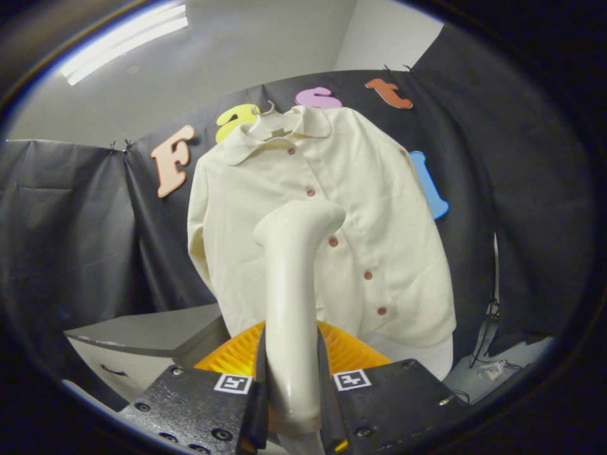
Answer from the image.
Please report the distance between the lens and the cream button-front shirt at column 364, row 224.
330 millimeters
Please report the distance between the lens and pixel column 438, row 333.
249 millimeters
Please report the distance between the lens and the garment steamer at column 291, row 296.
119 millimeters
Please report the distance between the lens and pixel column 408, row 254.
308 millimeters
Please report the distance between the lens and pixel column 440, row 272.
281 millimeters
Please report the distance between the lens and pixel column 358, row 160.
361 millimeters
